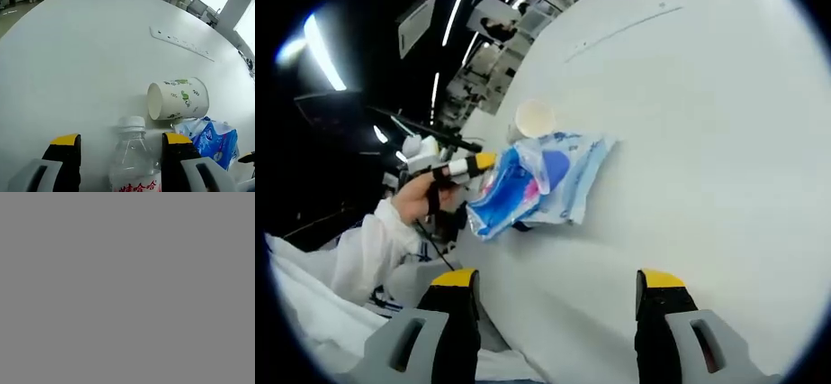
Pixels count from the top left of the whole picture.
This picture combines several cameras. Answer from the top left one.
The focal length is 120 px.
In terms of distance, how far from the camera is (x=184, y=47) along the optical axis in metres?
0.324

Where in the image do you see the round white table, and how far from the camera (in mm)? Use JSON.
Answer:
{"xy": [68, 62], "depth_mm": 184}

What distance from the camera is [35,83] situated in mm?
148

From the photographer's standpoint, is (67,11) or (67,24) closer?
(67,24)

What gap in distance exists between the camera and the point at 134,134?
0.387 ft

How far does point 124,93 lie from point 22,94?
174mm

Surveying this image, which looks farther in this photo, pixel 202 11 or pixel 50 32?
pixel 202 11

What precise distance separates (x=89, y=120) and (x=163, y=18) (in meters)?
0.490

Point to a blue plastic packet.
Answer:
[214,141]

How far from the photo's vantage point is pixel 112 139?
0.151m

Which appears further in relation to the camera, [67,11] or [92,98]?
[67,11]

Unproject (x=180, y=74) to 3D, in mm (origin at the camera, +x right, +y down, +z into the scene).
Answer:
(126, -49, 252)

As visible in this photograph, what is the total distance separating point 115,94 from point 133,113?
0.134ft

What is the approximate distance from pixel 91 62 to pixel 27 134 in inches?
6.49

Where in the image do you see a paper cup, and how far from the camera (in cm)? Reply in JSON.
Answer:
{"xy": [178, 98], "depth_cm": 14.0}

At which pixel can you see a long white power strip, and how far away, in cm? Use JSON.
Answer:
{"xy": [182, 42], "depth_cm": 33.3}

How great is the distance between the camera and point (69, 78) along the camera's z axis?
0.172 metres

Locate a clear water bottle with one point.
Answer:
(134,178)

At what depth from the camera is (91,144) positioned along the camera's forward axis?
0.460 ft

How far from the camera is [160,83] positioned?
0.502 feet

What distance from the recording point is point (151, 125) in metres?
0.176

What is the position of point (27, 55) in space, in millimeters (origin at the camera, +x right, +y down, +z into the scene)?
(-204, -77, 163)
